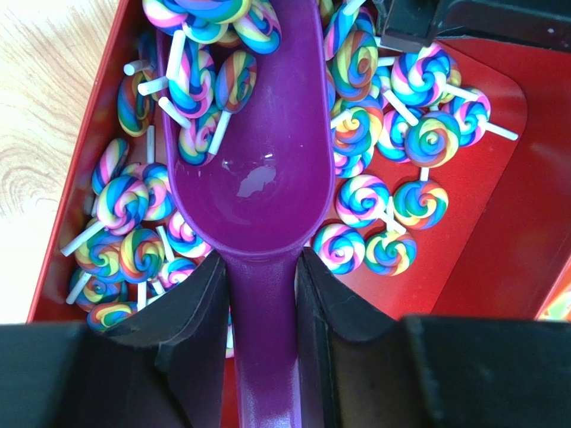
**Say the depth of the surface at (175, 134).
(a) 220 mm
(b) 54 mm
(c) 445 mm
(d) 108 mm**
(d) 108 mm

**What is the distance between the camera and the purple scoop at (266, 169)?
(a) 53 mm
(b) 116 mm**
(b) 116 mm

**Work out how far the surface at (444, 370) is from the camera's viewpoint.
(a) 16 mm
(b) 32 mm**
(b) 32 mm

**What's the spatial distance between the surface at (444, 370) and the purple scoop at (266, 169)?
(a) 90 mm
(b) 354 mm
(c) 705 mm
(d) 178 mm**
(a) 90 mm

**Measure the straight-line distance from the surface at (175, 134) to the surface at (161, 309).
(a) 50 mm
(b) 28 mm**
(a) 50 mm

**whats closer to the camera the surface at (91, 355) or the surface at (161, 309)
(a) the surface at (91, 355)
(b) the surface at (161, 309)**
(a) the surface at (91, 355)

